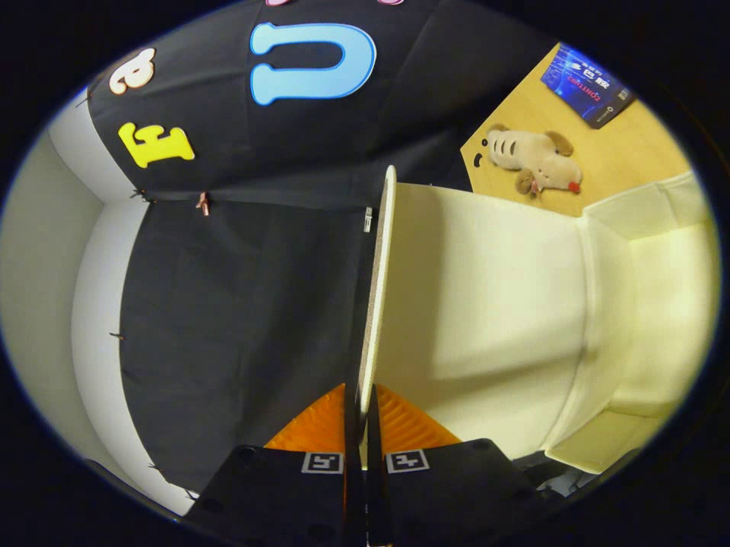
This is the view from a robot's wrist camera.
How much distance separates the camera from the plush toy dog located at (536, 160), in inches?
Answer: Somewhere near 12.3 inches.
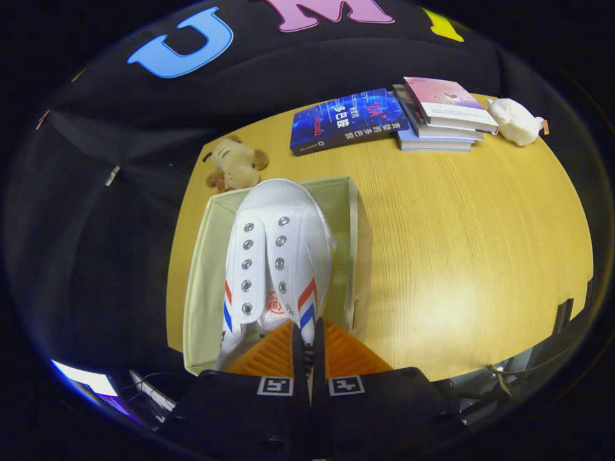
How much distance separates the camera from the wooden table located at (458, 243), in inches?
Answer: Somewhere near 10.8 inches.
